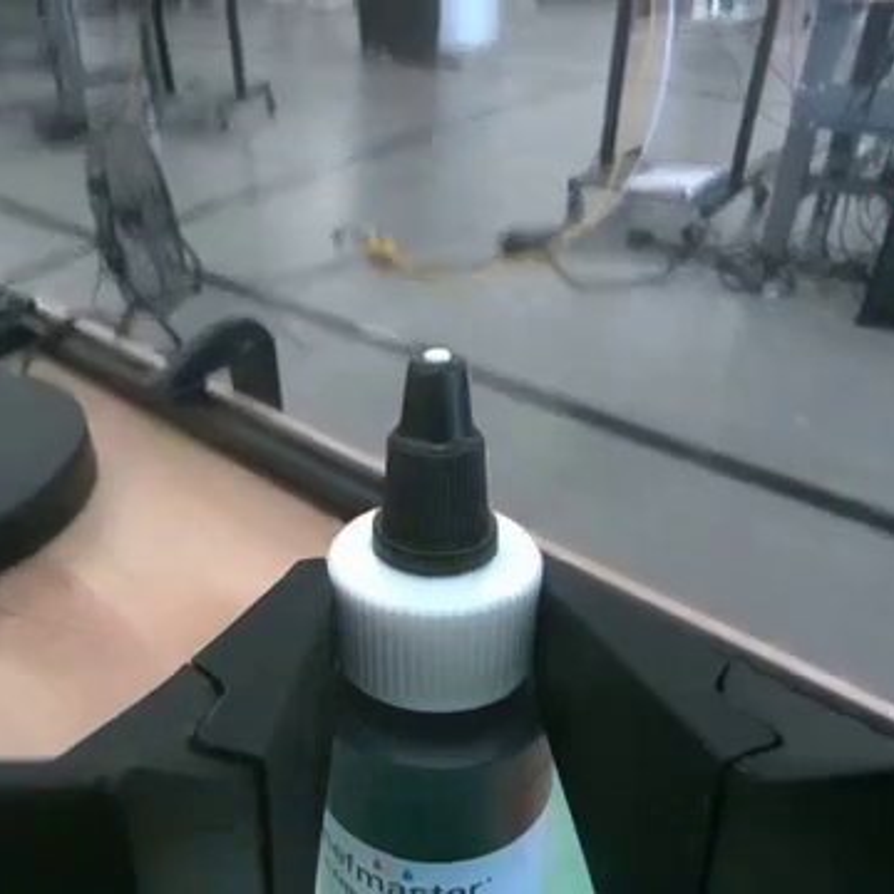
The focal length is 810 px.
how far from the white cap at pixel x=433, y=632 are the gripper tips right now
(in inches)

0.7

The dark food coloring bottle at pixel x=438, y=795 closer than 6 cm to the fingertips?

Yes

